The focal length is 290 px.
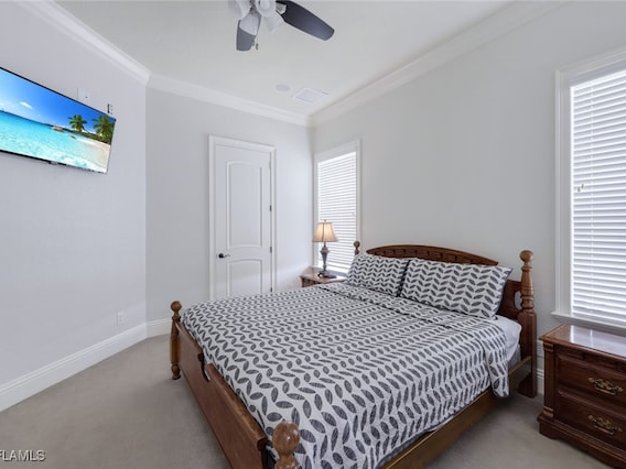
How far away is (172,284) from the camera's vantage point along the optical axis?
11.7 feet

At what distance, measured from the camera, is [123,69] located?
3.09 meters

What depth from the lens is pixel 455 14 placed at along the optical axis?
91.4 inches

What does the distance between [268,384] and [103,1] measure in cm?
299

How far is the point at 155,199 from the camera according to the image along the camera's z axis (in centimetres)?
346

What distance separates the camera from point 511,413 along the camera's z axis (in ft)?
6.43

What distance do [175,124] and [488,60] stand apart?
133 inches

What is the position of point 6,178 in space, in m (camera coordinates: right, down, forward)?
(-2.22, -0.40, 2.18)

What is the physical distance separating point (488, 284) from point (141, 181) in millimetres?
3618

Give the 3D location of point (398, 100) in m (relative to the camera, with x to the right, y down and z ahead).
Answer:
(0.98, -1.52, 3.26)

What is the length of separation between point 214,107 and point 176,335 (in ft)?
9.35

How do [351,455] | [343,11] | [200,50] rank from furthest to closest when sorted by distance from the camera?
[200,50]
[343,11]
[351,455]

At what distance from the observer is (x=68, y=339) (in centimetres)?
261

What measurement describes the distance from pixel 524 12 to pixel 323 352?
2.89m

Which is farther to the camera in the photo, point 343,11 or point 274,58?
point 274,58

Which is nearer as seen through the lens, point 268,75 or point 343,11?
point 343,11

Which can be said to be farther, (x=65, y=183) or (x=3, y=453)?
(x=65, y=183)

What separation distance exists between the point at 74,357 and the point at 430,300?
315 centimetres

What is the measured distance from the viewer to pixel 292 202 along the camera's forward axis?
4493 mm

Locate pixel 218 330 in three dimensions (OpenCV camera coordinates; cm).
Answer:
(-59, 61, 185)

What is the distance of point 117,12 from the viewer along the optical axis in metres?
2.39

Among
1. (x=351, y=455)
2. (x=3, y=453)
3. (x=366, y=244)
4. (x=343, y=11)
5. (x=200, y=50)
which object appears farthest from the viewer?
(x=366, y=244)

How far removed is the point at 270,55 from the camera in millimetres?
2900
